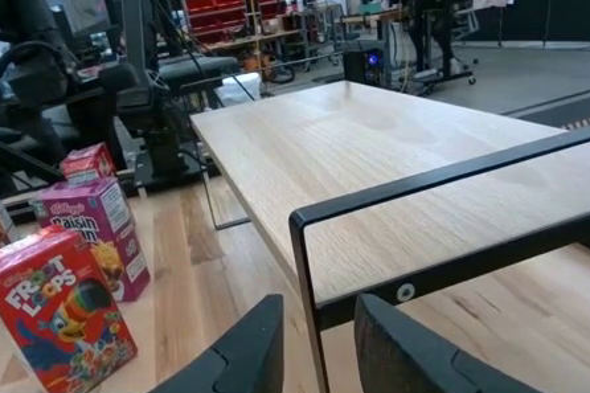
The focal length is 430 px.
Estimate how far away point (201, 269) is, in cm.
48.1
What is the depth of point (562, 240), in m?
0.170
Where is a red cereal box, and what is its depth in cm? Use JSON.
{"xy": [87, 163], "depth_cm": 46.0}
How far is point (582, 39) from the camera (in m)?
4.874
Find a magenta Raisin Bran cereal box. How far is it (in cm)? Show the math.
Position in the image: (85, 207)
Edges: (58, 184), (149, 271)
Span in the image = √((149 − 58)² + (271 − 184)²) = 126 px
Physical span ≈ 12.6 cm
Distance = focal length × physical span ÷ span in the image = 430 × 12.6 ÷ 126 = 43.0 cm
